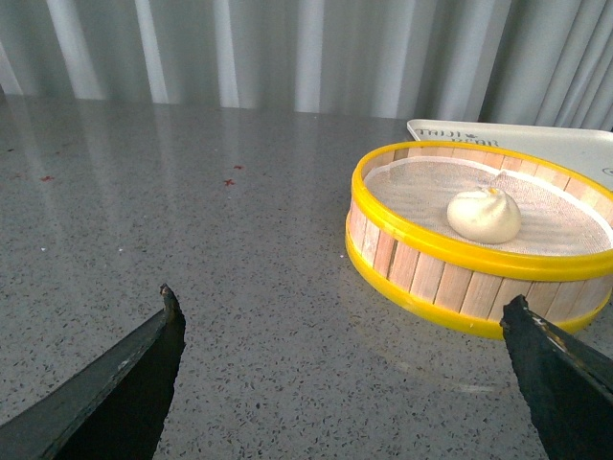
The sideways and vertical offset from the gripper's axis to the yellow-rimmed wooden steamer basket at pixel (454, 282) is 8.9 centimetres to the right and 8.7 centimetres down.
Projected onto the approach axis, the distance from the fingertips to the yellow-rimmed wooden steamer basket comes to 12.6 centimetres.
